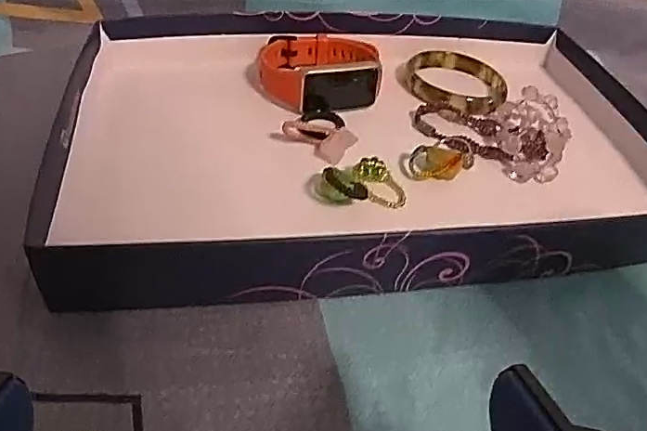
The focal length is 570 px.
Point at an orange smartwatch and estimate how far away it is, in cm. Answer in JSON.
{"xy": [320, 71], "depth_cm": 27.1}
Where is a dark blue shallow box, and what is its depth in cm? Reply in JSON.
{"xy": [171, 189], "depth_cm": 23.9}
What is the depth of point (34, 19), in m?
0.366
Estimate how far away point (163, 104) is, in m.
0.287
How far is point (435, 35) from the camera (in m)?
0.333
